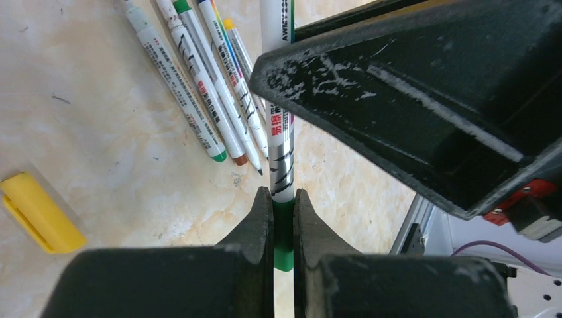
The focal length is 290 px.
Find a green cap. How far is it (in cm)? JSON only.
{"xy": [219, 158], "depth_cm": 19.9}
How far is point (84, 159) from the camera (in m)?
0.145
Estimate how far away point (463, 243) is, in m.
0.716
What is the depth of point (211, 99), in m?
0.195
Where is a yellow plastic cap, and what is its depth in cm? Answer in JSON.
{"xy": [30, 205], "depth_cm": 12.3}
